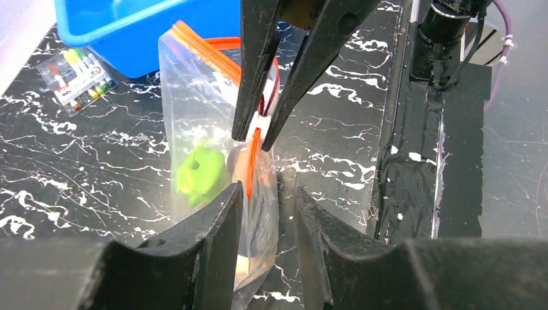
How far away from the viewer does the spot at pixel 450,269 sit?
roughly 3.2 cm
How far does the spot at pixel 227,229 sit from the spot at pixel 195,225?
roughly 2.7 cm
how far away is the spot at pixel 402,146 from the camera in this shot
roughly 40.5 cm
